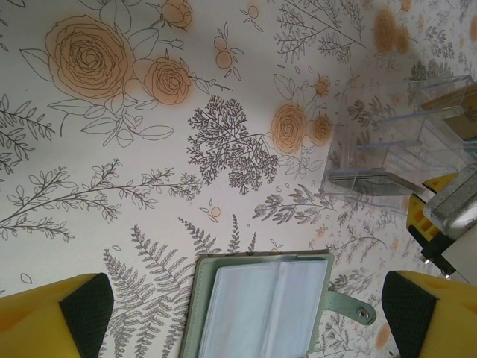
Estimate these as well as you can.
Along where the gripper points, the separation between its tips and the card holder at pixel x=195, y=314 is 0.07 meters.
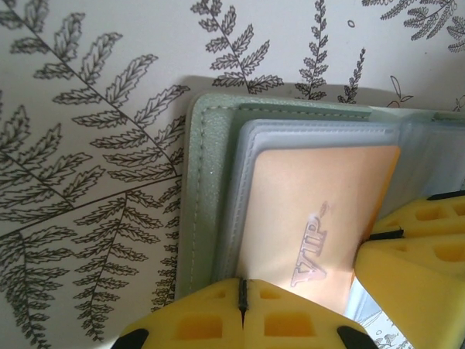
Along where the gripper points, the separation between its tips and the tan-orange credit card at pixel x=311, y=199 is 0.01 meters.
